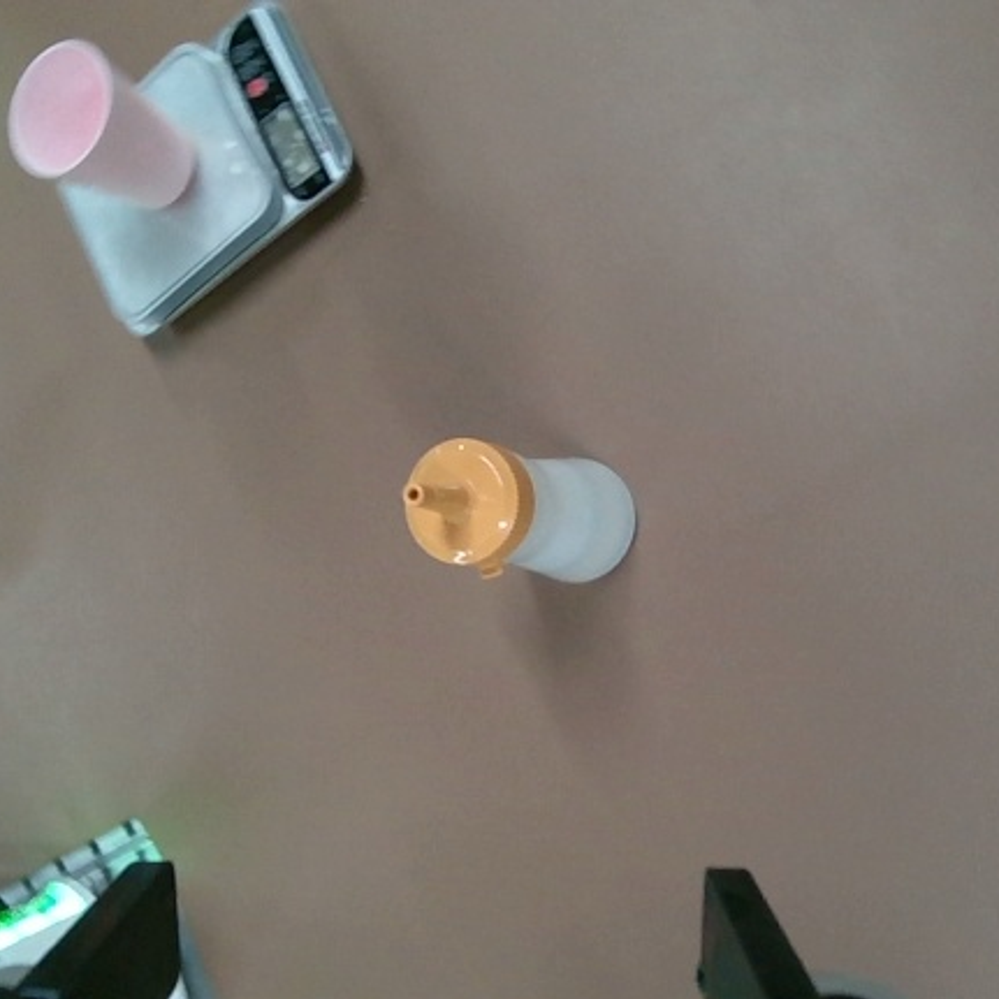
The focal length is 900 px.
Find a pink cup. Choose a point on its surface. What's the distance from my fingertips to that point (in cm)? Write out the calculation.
Where the fingertips would meet: pixel (447, 886), depth ≈ 16.4 cm
Pink cup: pixel (79, 126), depth ≈ 51.0 cm
Ahead = object depth - fingertip depth = 51.0 - 16.4 = 34.6 cm
Right of the fingertips ≈ -23.4 cm
Down from the fingertips ≈ -30.9 cm
Distance = √(ahead² + right² + down²) = √(34.6² + (-23.4)² + (-30.9)²) = 52.0 cm
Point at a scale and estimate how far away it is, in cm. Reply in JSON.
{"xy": [246, 93], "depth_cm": 58.5}
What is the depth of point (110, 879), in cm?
65.9
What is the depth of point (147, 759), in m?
0.64
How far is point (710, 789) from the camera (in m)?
0.49
